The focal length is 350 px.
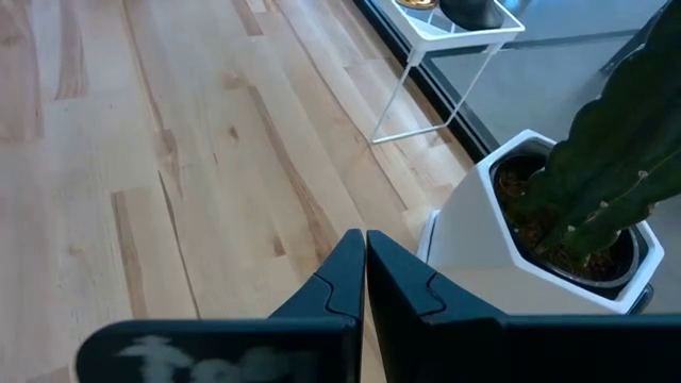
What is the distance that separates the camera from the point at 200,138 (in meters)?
0.37

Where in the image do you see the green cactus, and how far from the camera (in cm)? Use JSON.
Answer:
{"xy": [575, 192], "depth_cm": 21.4}

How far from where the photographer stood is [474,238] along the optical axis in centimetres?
25.1

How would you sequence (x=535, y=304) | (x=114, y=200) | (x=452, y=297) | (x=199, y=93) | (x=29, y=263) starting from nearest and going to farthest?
(x=452, y=297)
(x=535, y=304)
(x=29, y=263)
(x=114, y=200)
(x=199, y=93)

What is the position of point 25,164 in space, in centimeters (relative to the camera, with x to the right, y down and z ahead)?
(-28.7, -2.2, 31.3)

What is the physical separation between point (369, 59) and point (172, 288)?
1.329 ft

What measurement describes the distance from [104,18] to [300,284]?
42.1cm

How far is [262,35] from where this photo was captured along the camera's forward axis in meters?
0.49

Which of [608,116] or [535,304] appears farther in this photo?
[535,304]

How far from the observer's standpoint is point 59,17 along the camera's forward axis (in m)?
0.42

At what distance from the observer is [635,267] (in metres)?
0.23

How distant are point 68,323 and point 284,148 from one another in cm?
24.5

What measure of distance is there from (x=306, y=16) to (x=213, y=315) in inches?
18.00

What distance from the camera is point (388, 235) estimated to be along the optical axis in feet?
1.19

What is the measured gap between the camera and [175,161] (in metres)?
0.35

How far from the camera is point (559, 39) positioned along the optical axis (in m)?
2.59

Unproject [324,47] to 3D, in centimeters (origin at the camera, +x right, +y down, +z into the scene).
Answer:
(-2.2, -20.8, 50.7)

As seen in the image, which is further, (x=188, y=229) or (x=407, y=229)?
(x=407, y=229)
